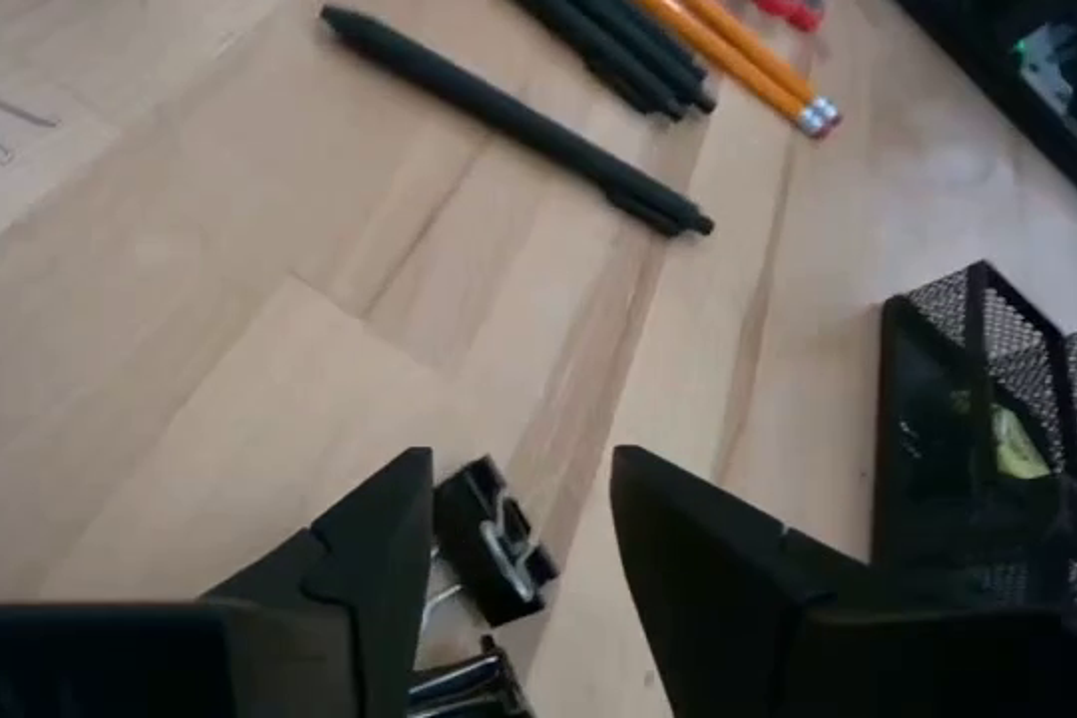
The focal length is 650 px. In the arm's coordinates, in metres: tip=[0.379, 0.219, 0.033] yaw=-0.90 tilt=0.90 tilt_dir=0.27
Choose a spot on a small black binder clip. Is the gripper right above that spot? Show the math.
Small black binder clip: pixel (491, 539)
Spot straight below the gripper: (423, 518)
Error right in the image ~ 0.013 m
Error up in the image ~ -0.005 m
Image right, in the arm's axes = (cos(yaw), sin(yaw)) = (cos(-0.90), sin(-0.90)) = (0.622, -0.783)
Image up, in the arm's axes = (-sin(yaw), cos(yaw)) = (0.783, 0.622)
Move = error right * image right + error up * image up = 0.013 * (0.622, -0.783) + (-0.005) * (0.783, 0.622) = (0.004, -0.013) m
Goal = tip + move = (0.379, 0.219) + (0.004, -0.013) = (0.383, 0.206) m
Distance to move = sqrt(0.004**2 + (-0.013)**2) = 0.014 m
Lined up (within 0.02 m)? 0.014 < 0.02, so yes
